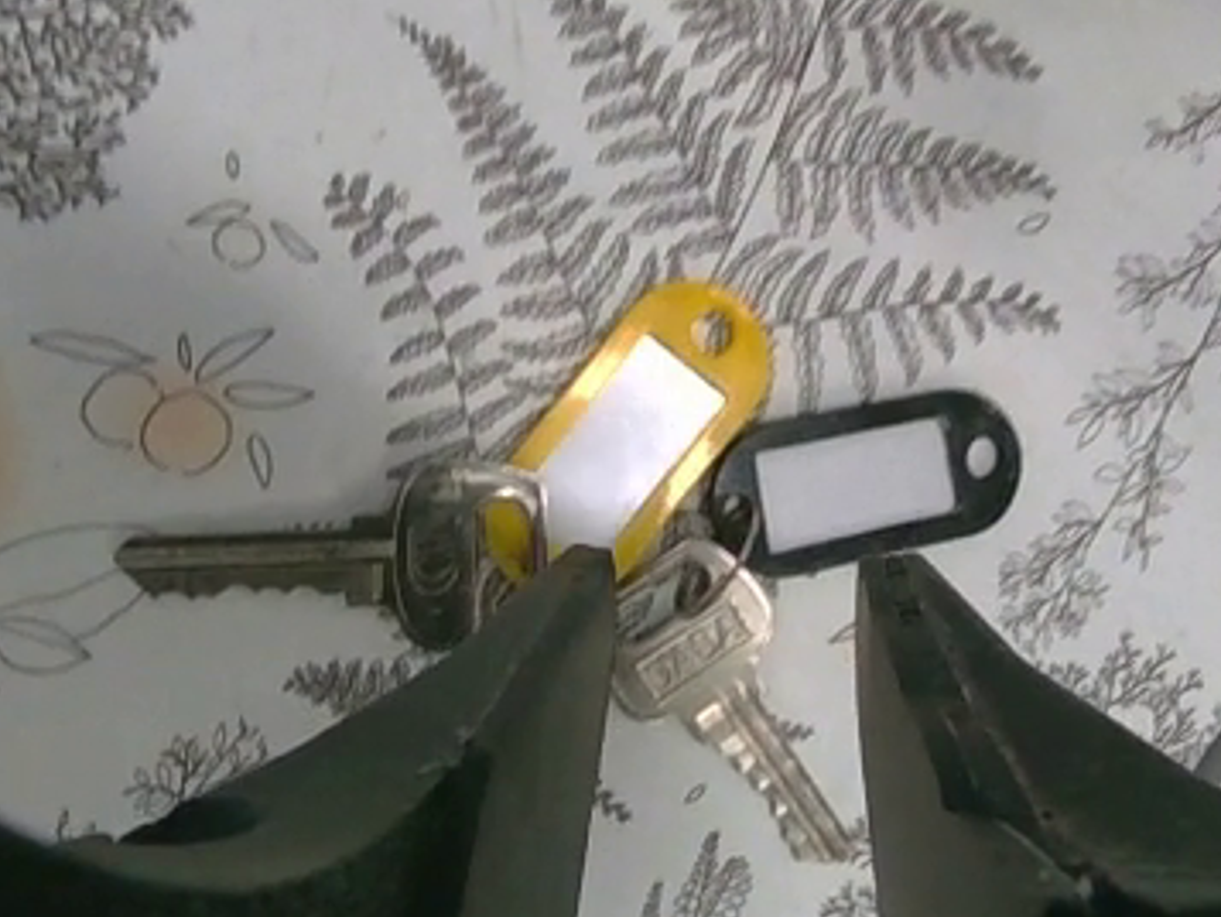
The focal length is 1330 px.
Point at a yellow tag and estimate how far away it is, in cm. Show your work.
Pixel: (672, 384)
Endpoints: (551, 540), (741, 303)
Size in pixels = √((741 - 551)² + (540 - 303)²) = 304 px
Physical size ≈ 4.2 cm
Distance from the camera = focal length · physical size / size in pixels = 1330 · 4.2 / 304 = 18.4 cm
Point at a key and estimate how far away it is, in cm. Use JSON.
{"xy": [696, 614], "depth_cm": 18.6}
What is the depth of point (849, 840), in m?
0.195
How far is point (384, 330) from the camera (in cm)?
17.2
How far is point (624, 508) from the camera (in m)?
0.180
